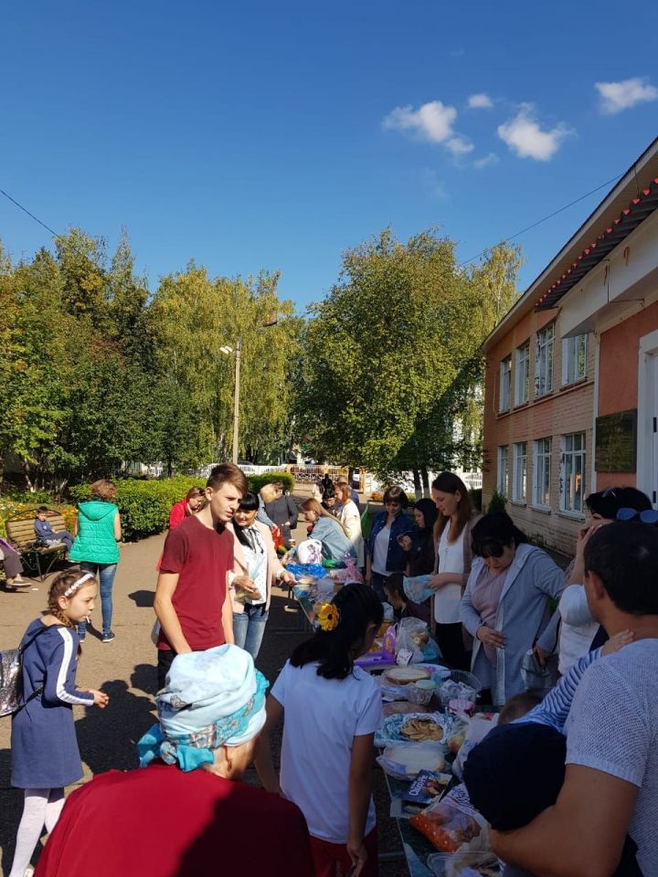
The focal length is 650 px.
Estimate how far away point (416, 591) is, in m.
4.96
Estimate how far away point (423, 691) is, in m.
3.52
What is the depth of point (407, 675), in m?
3.77
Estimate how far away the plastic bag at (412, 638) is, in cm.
428.9
